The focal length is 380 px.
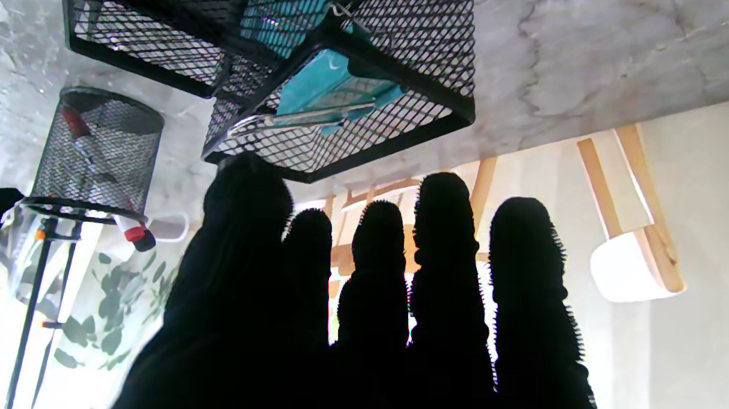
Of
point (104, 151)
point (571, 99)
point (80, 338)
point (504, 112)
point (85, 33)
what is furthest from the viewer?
point (80, 338)

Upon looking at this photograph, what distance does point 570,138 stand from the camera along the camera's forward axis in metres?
0.320

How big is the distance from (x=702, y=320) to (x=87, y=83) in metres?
0.454

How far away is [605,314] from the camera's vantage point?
249 millimetres

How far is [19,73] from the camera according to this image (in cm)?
29.4

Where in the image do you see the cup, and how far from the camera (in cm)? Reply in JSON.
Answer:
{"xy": [95, 154], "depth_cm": 31.7}

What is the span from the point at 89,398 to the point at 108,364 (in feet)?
0.268

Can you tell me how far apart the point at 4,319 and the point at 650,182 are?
2220 millimetres

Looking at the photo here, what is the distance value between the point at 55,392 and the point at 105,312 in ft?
0.709

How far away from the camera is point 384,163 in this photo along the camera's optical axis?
411 millimetres

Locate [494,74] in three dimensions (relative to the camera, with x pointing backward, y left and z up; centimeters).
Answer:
(-24.6, -8.5, 8.5)

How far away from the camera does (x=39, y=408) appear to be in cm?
92.8

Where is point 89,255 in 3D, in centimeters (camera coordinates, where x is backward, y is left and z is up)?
(-106.5, 76.5, -14.2)

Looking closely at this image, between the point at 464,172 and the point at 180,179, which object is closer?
the point at 464,172

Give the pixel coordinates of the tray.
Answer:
[327, 146]

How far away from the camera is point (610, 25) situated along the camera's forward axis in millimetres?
196

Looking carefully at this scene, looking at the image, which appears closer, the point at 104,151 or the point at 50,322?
the point at 104,151

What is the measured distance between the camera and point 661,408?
8.16 inches

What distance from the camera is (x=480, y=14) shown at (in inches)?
7.81
